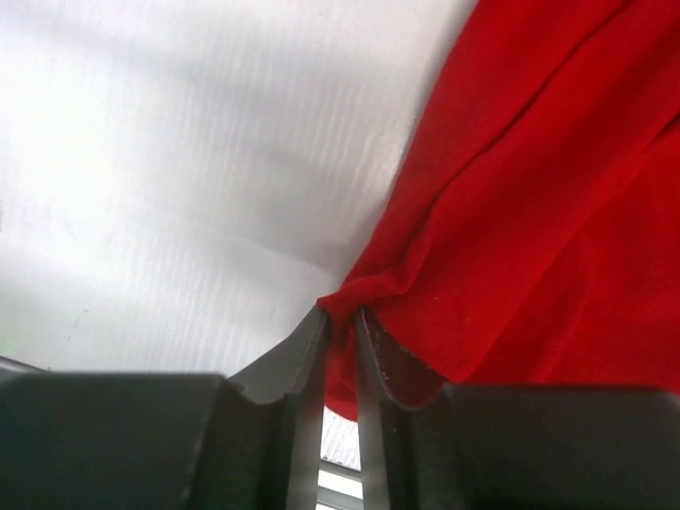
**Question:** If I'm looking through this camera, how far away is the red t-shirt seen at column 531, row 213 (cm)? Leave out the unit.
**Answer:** 14.4

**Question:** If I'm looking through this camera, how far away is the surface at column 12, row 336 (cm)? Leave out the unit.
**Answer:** 18.0

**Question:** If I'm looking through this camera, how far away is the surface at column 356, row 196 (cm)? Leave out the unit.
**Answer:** 16.2

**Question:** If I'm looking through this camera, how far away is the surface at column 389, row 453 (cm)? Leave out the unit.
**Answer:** 5.4

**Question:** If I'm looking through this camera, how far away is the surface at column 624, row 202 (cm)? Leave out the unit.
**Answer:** 14.6

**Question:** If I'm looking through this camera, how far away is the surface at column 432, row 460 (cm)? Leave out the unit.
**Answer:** 4.0

